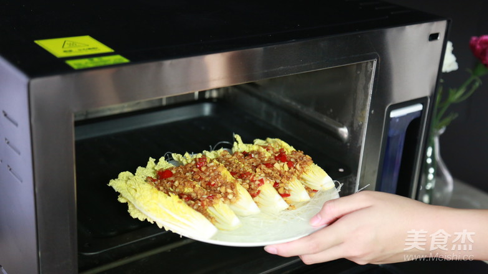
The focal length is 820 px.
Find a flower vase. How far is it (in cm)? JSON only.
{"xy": [435, 174], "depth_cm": 152.5}
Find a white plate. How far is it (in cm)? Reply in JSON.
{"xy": [274, 225], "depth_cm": 88.6}
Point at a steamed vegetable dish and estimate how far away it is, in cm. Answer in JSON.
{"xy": [220, 187], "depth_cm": 91.6}
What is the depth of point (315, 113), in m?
1.091
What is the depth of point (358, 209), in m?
0.904
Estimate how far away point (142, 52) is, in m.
0.806
